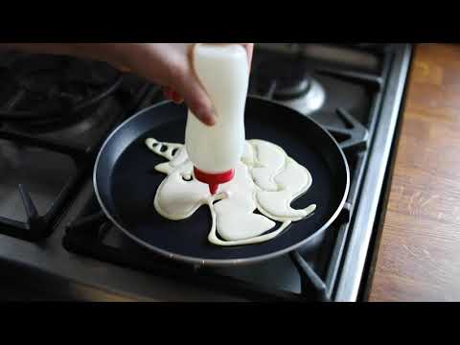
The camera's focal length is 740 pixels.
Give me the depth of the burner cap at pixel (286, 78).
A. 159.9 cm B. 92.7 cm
B
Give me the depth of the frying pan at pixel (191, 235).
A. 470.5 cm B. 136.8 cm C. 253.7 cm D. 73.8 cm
D
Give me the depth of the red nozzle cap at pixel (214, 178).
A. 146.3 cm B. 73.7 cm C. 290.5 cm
B
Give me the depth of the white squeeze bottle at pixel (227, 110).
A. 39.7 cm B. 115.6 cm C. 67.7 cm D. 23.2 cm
C
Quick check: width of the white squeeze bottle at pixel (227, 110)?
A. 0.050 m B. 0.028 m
A
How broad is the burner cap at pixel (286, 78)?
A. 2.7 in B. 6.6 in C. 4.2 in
A
